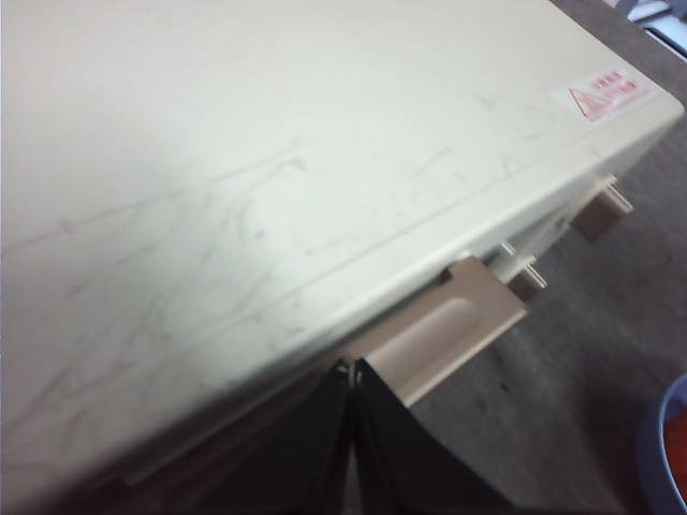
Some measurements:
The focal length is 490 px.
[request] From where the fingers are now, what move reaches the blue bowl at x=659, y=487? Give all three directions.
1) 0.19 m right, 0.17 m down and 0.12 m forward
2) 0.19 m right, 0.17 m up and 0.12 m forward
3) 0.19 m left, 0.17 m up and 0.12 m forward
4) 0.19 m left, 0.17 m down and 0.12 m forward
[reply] 1) 0.19 m right, 0.17 m down and 0.12 m forward
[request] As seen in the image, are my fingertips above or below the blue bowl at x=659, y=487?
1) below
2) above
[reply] 2) above
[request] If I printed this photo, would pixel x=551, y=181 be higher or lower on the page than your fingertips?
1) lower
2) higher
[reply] 2) higher
